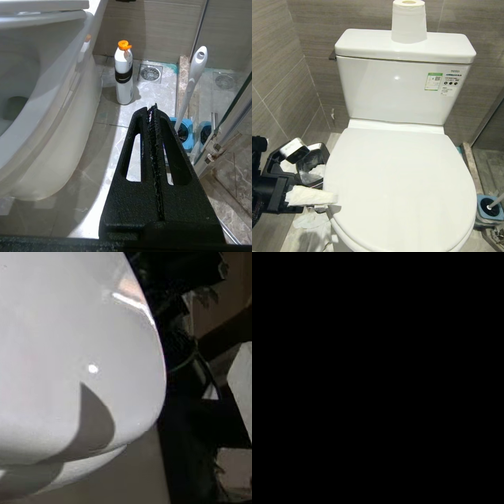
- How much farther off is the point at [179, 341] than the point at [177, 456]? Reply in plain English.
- Around 12.9 inches, I think.
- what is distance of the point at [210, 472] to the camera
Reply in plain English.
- 13.0 inches.
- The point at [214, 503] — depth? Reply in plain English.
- About 11.9 inches from the camera.
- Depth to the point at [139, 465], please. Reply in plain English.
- The camera is 12.9 inches from the point at [139, 465].
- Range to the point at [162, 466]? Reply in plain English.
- 12.7 inches or so.
